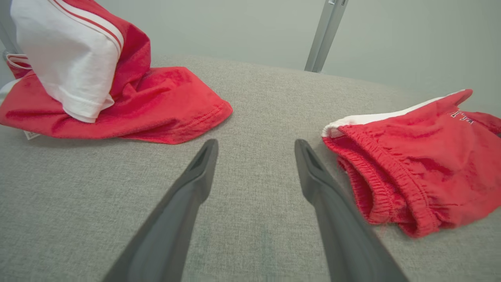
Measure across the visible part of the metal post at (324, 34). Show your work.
True span ~ 7.2 cm
Endpoints: (315, 31), (334, 38)
Span in the image = sqrt((334 - 315)**2 + (38 - 31)**2) = 20 px
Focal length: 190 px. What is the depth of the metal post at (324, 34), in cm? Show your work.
Depth = focal length * true span / span in the image = 190 * 7.2 / 20 = 68.4 cm
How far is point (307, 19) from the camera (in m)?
0.614
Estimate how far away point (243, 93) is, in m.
0.295
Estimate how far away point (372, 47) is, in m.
0.673
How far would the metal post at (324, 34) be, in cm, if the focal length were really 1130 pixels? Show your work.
Depth = focal length * true span / span in the image = 1130 * 7.2 / 20 = 406.8 cm
